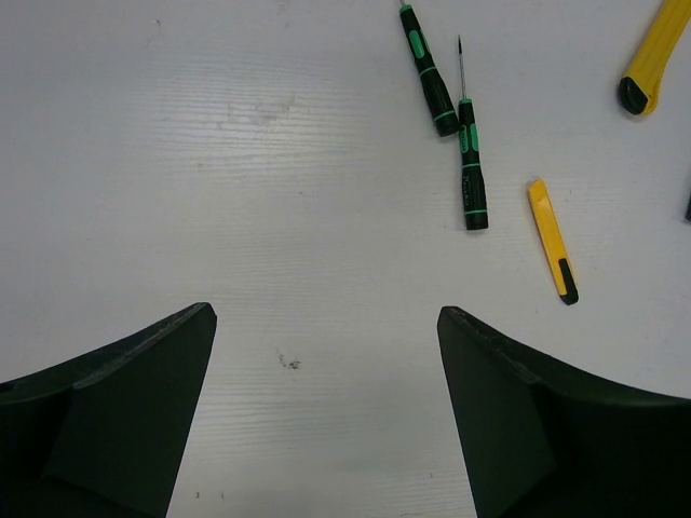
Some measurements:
Operator: Give me the depth of the slim yellow knife seen at <554, 240>.
A: 323 mm B: 162 mm C: 644 mm
Robot: A: 323 mm
Operator: Is the surface at <341, 297> further back in the scene than the surface at <181, 401>?
A: No B: Yes
Robot: B: Yes
Operator: From this vantage point, how far off is the larger yellow knife seen at <653, 59>?
A: 317 mm B: 186 mm C: 109 mm D: 540 mm
Robot: A: 317 mm
Operator: how far is the larger yellow knife seen at <653, 59> from the slim yellow knife seen at <554, 240> in real life
A: 375 mm B: 100 mm C: 241 mm D: 155 mm
Robot: D: 155 mm
Operator: Next, the distance between the surface at <148, 193> and the surface at <341, 297>.
A: 40 mm B: 160 mm C: 79 mm D: 20 mm
Robot: B: 160 mm
Operator: Would you say the surface at <292, 45> sits under 500 mm away from the camera?
A: Yes B: No
Robot: A: Yes
Operator: What depth would a depth sensor at the camera report for the surface at <688, 296>?
A: 188 mm B: 341 mm
Robot: B: 341 mm
Operator: What's the distance from my viewpoint to the surface at <164, 260>?
A: 307 mm B: 185 mm
Robot: A: 307 mm
